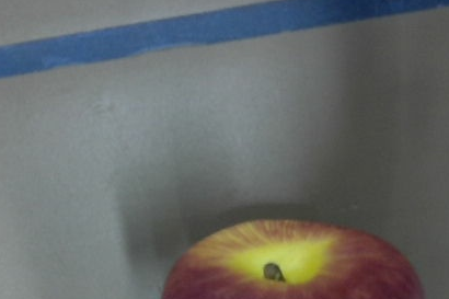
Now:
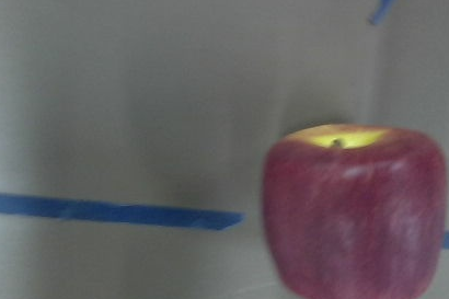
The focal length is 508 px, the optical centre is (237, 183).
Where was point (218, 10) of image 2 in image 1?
out of view
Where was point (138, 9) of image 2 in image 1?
out of view
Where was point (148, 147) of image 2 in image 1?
out of view
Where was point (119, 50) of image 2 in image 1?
out of view
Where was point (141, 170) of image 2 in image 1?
out of view
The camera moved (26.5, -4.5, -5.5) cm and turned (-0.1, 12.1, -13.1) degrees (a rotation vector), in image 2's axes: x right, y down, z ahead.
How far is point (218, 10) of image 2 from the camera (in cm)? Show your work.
In image 1: out of view, so can't triangulate
Depth ~ 22.3 cm
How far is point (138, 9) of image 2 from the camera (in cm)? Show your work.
In image 1: out of view, so can't triangulate
Depth ~ 22.0 cm
